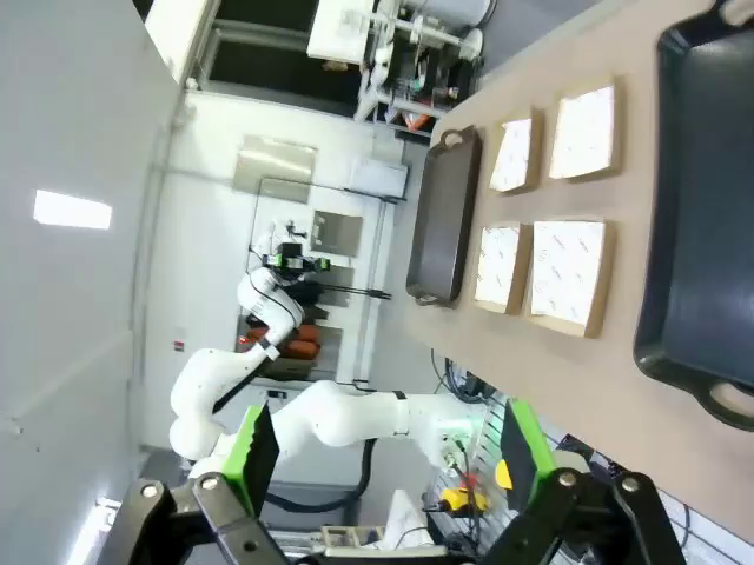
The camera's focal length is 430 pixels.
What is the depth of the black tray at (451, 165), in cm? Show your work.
Actual size ≈ 41.2 cm
Edges: (430, 303), (458, 131)
Size in pixels = √((458 − 430)² + (303 − 131)²) = 174 px
Depth = focal length × actual size ÷ size in pixels = 430 × 41.2 ÷ 174 = 101.8 cm
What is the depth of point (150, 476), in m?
3.631
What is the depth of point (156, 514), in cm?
8.4
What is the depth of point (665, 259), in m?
0.364
